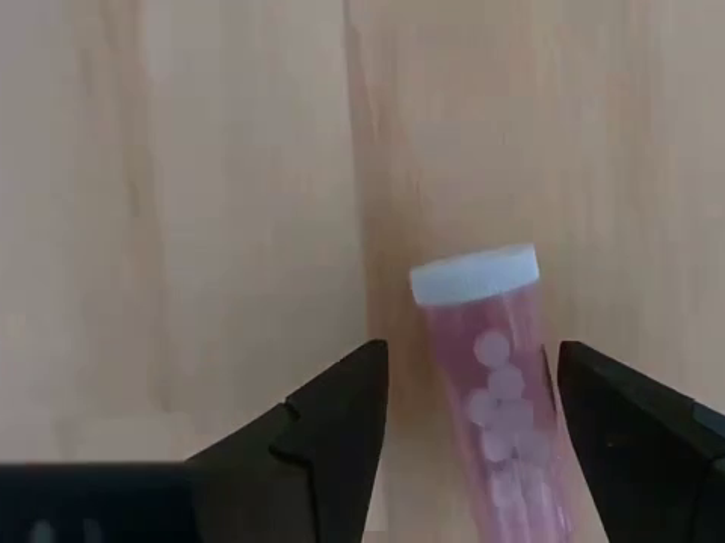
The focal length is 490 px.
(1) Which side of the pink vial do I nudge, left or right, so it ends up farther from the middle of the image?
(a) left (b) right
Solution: (a) left
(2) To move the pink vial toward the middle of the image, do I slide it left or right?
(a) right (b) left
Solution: (b) left
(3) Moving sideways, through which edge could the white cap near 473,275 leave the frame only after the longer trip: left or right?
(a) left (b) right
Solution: (a) left
